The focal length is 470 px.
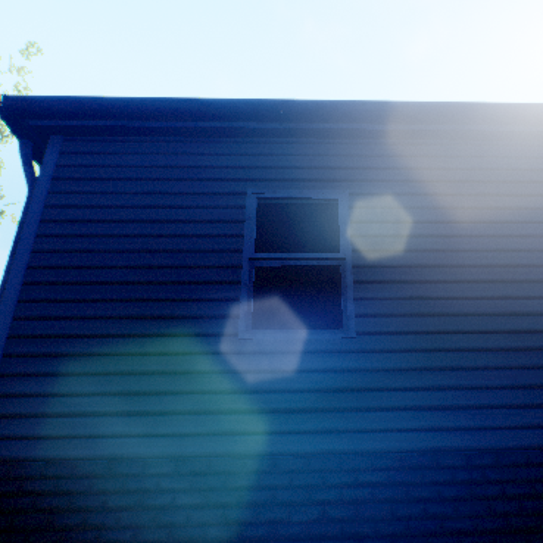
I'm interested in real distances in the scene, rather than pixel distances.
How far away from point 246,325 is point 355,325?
38.6 inches

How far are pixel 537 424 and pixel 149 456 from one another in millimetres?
3173

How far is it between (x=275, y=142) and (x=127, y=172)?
157 centimetres

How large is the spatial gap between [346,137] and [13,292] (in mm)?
3556

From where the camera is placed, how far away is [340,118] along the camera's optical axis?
190 inches

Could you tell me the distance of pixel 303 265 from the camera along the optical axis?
4.52 m

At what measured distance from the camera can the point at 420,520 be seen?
11.4 feet

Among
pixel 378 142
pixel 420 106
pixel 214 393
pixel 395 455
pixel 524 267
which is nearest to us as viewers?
pixel 395 455

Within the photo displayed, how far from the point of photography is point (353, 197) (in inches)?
188

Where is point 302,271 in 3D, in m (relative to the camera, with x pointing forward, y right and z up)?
(8.06, 0.56, 0.00)

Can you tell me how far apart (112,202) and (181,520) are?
3.00 meters

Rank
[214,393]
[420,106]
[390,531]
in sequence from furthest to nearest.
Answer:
[420,106] > [214,393] > [390,531]

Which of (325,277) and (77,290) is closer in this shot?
(77,290)

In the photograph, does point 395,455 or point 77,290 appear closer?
point 395,455

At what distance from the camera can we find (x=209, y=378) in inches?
160

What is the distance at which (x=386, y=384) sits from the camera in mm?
3927

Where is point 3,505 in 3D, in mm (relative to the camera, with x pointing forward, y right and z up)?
(3777, -1969, -1745)

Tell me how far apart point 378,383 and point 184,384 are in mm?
1640

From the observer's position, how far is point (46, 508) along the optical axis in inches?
147

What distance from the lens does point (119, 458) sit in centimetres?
385

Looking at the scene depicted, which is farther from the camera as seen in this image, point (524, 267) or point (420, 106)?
point (420, 106)

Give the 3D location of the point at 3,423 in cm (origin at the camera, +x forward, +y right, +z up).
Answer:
(405, -211, -121)

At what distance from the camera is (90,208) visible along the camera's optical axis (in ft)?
16.1
